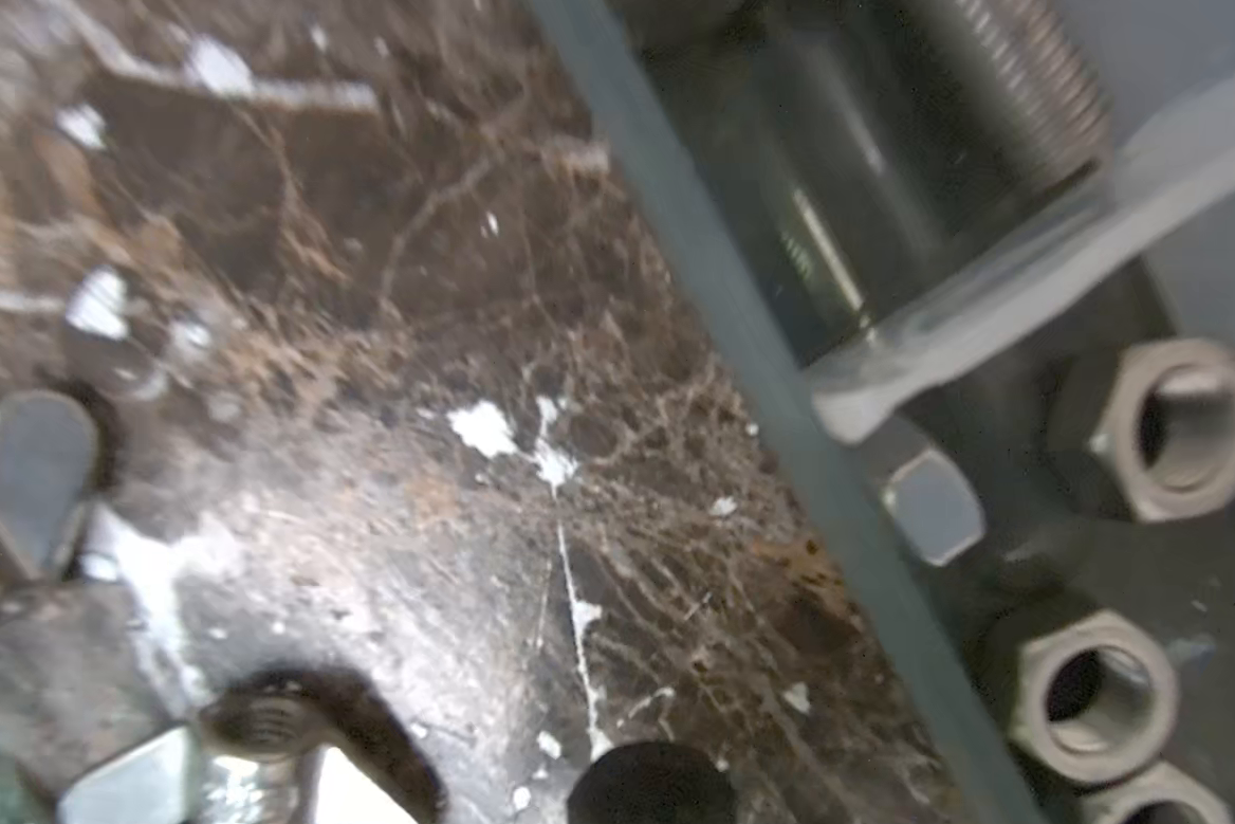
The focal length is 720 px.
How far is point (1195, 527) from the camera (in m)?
0.117
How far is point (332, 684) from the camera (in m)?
0.122
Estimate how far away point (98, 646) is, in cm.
12.2
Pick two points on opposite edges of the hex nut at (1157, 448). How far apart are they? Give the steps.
Physical size ~ 2.4 cm
Endpoints: (1140, 343), (1170, 521)
Size in pixels = sqrt((1170 - 1140)**2 + (521 - 343)**2) = 181 px
